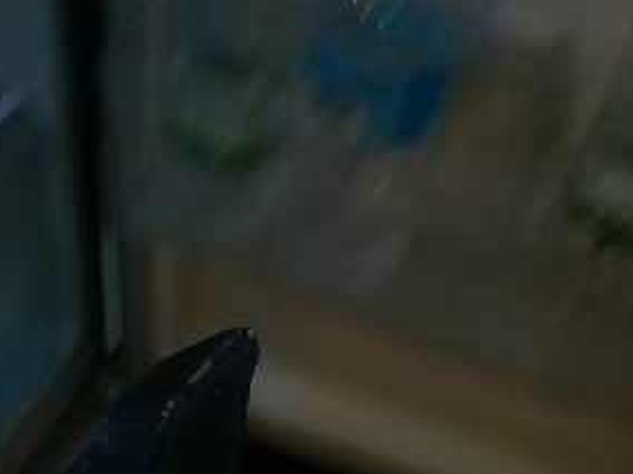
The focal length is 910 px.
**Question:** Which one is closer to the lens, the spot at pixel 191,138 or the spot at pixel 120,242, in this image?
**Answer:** The spot at pixel 191,138 is nearer the lens.

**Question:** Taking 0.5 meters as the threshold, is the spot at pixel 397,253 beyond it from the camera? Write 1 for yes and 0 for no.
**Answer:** 0

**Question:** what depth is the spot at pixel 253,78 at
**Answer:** That's 0.370 meters.

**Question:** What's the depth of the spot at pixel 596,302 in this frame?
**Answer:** I'd say 0.396 meters.

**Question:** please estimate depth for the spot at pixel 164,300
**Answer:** It's about 0.600 meters away.

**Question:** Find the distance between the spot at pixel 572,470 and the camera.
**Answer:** Estimated at 0.591 meters.

